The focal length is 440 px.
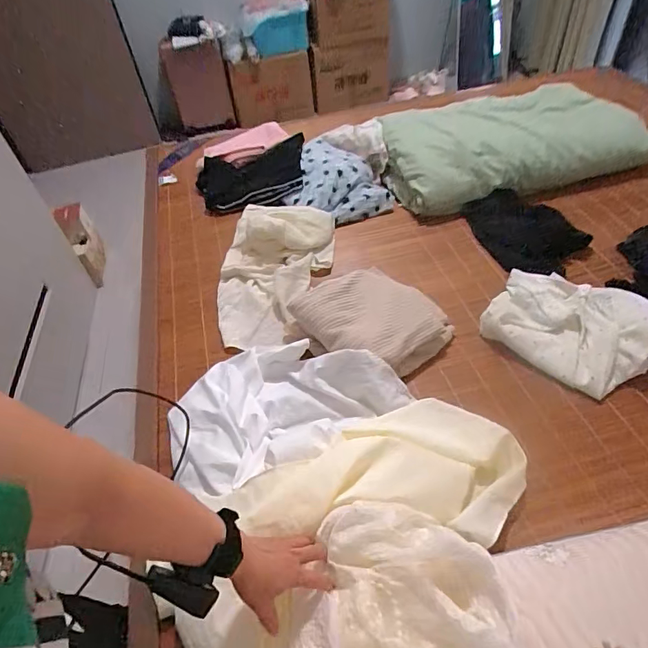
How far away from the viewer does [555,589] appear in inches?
19.91

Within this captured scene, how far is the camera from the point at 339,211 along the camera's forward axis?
1.165 metres

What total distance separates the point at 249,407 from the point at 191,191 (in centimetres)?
85.2

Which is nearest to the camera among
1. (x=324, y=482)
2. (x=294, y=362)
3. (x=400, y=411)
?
(x=324, y=482)

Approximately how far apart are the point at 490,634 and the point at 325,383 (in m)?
0.418

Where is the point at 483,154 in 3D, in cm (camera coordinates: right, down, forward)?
(41.5, -44.0, 114.9)

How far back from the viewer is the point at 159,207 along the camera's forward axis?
1383mm

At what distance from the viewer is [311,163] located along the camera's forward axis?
4.038 ft

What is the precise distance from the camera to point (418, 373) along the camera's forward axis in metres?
0.821

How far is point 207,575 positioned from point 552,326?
0.712 m

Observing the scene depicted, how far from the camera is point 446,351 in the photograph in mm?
846

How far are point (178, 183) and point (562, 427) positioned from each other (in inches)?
45.97

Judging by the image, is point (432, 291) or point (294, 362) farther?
point (432, 291)

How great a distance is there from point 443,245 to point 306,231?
33.1cm

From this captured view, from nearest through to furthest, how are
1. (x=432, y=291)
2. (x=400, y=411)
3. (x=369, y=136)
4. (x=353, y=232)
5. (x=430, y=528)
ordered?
1. (x=430, y=528)
2. (x=400, y=411)
3. (x=432, y=291)
4. (x=353, y=232)
5. (x=369, y=136)

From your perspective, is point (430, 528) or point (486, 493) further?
point (486, 493)

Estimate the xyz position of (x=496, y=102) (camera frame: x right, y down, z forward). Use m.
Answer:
(0.507, -0.650, 1.297)

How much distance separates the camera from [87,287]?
5.695 feet

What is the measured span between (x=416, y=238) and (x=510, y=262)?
0.747 feet

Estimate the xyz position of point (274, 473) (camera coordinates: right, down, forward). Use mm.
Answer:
(-70, 213, 630)

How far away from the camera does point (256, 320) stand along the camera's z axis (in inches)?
37.33

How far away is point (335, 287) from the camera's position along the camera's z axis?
890 millimetres

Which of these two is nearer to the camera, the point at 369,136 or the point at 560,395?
the point at 560,395
